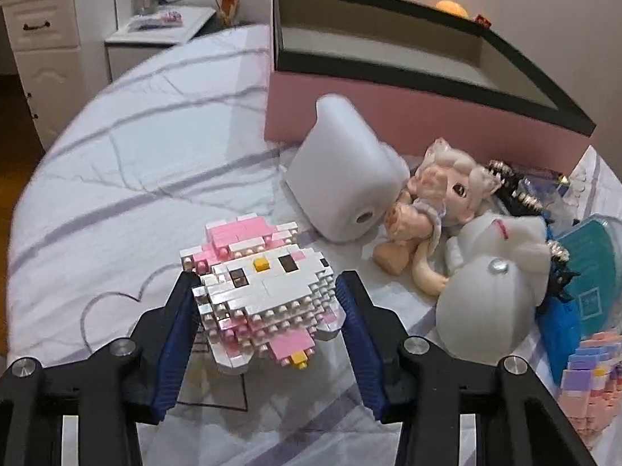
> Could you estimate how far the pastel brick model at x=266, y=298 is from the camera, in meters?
Close to 0.097 meters.
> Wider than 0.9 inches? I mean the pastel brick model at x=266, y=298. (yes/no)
Yes.
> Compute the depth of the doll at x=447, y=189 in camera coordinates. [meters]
Close to 0.155 meters.
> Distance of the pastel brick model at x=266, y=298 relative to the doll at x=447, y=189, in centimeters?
Somewhere around 11.2 centimeters.
